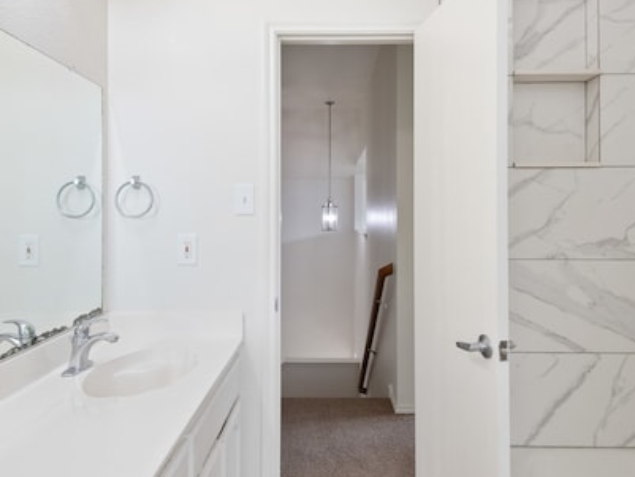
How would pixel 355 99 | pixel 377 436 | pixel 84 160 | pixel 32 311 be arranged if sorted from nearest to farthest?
1. pixel 32 311
2. pixel 84 160
3. pixel 377 436
4. pixel 355 99

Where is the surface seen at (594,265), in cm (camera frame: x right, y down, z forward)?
(105, 10, 166)

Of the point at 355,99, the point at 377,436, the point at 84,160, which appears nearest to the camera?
the point at 84,160

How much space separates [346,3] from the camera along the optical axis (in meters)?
1.77

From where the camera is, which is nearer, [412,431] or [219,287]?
[219,287]

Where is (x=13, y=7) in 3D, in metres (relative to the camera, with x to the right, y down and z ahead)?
(-0.88, -0.67, 1.26)

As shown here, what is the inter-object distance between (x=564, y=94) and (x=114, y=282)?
1950mm

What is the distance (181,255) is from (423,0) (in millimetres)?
1416

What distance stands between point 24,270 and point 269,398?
101cm

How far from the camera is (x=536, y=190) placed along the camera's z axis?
167cm

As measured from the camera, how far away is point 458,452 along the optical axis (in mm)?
1440

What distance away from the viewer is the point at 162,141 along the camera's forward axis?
5.88 ft

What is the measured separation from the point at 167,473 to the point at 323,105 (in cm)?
414

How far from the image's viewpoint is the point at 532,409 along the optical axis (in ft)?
5.47

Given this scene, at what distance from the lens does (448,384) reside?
150cm

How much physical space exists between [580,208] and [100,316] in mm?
1899

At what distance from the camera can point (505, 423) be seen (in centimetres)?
119

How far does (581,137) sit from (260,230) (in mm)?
1323

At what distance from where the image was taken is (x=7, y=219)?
1232mm

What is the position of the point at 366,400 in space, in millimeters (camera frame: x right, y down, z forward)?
(368, 1215, 3281)

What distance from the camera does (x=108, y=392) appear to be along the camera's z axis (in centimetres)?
142

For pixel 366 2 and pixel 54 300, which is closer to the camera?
pixel 54 300

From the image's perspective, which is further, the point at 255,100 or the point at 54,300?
the point at 255,100
